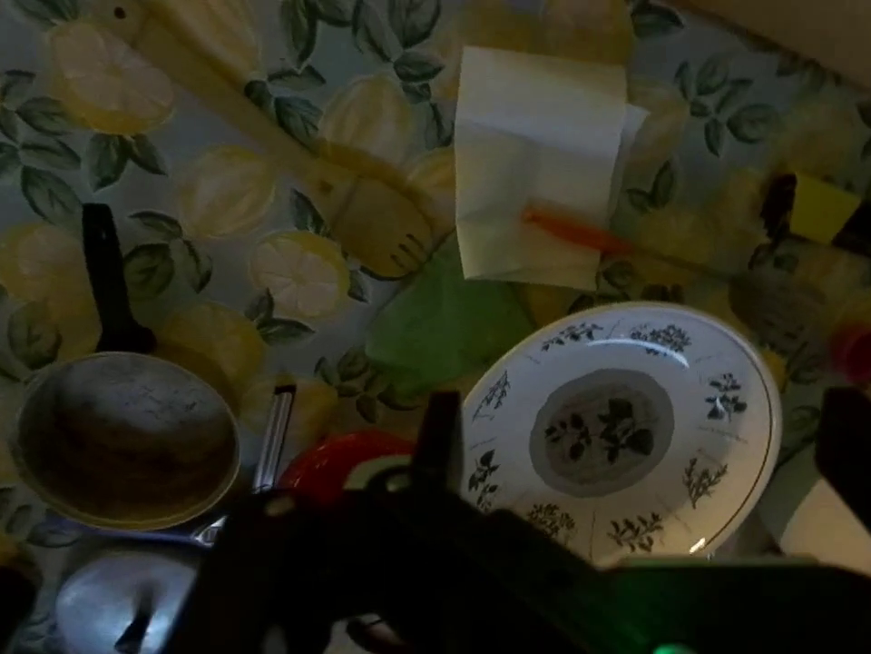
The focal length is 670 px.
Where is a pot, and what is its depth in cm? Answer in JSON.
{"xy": [124, 445], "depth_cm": 58.0}
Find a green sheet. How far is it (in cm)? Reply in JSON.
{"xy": [447, 328], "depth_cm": 58.1}
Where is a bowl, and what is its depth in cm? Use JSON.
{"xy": [334, 463], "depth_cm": 57.5}
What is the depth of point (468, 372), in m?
0.603
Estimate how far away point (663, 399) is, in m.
0.664
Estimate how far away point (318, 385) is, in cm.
59.5
